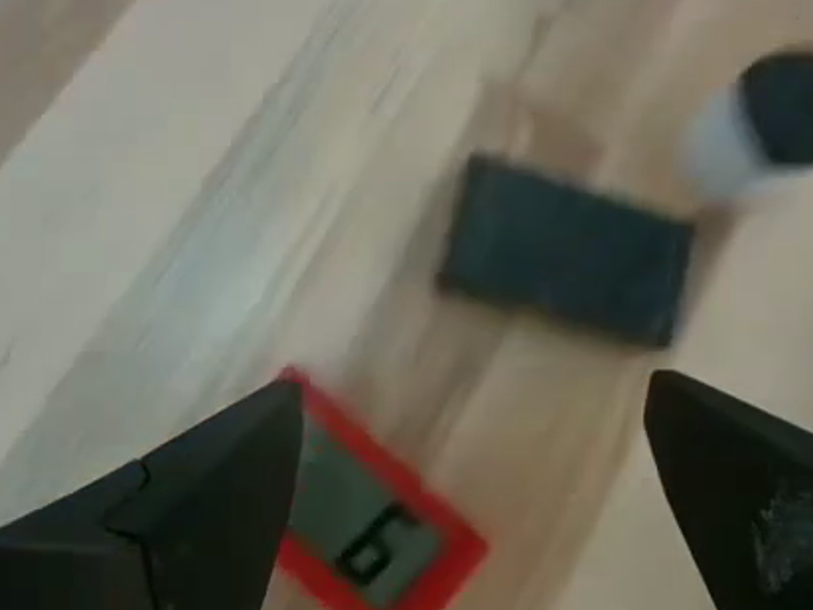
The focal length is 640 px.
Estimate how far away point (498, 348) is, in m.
0.168
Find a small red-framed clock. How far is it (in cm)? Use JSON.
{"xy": [373, 532], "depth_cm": 15.5}
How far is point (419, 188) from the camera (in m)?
0.173
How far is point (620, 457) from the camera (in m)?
0.167
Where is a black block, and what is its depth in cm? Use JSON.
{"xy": [567, 271], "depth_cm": 15.8}
